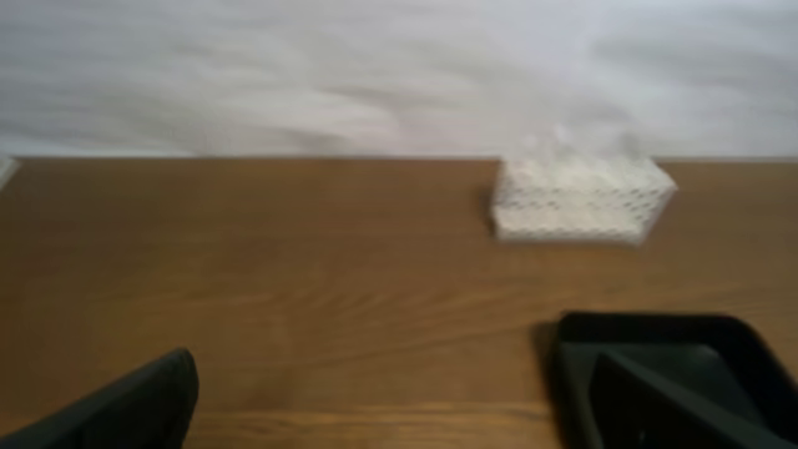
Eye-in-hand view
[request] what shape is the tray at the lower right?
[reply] It looks rectangular with rounded corners.
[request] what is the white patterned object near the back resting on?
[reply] the wooden table
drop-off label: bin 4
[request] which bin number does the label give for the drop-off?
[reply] The label says bin 4.
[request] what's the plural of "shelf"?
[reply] shelves
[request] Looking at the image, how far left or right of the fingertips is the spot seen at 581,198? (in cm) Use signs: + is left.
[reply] -19.1
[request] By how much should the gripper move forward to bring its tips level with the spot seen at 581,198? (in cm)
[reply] 35.8
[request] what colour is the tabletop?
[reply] The tabletop is brown.
